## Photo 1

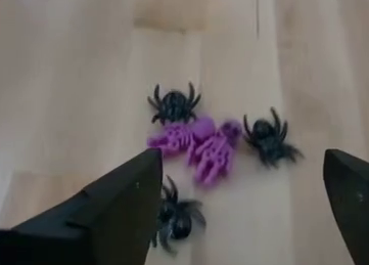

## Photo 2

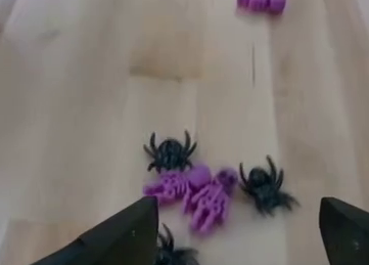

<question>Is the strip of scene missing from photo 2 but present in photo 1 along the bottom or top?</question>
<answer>Bottom</answer>
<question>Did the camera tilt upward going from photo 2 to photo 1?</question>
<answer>No</answer>
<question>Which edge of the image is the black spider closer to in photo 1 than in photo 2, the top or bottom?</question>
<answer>Top</answer>
